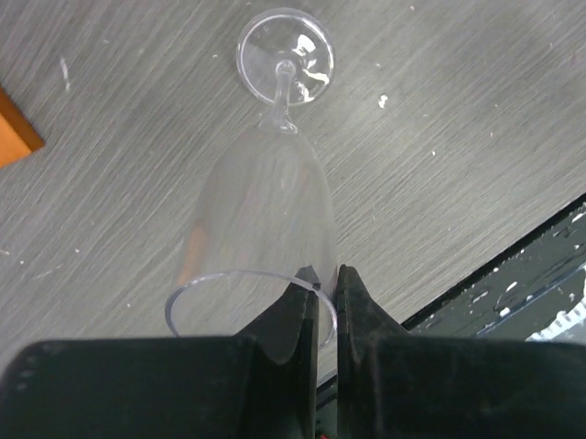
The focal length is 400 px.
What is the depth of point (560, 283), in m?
0.40
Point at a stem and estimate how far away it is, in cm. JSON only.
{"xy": [276, 121], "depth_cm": 31.1}
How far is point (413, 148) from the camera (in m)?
0.33
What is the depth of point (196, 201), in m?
0.34
